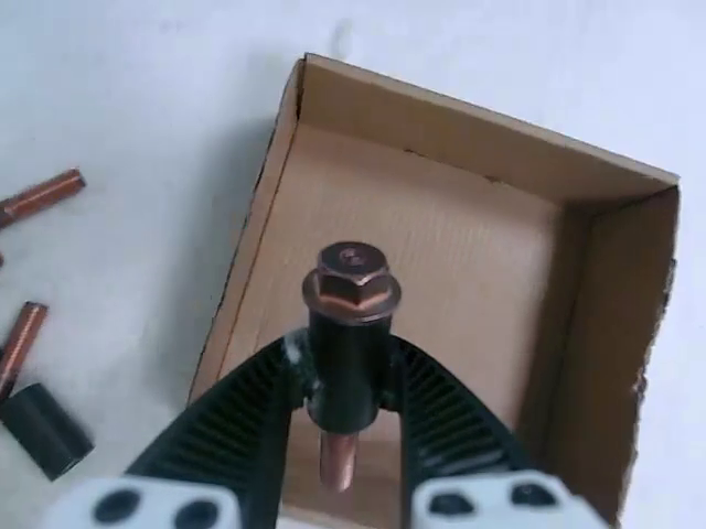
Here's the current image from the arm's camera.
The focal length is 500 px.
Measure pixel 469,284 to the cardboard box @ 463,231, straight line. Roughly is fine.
Around 24 mm, point to point.

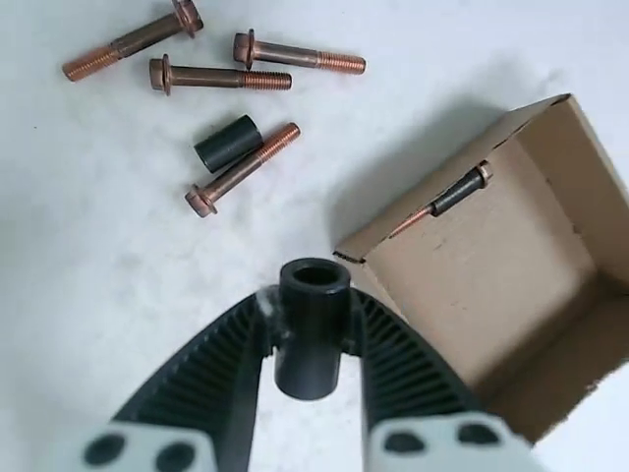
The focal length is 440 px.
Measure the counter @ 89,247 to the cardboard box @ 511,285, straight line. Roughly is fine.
Around 252 mm, point to point.

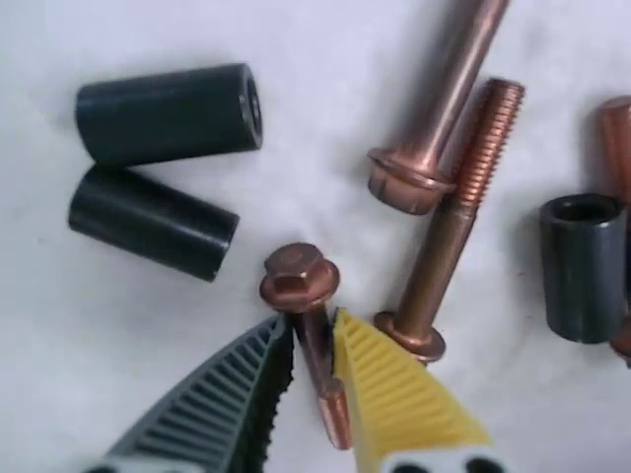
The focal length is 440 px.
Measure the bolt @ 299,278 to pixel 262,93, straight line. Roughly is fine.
Around 44 mm, point to point.

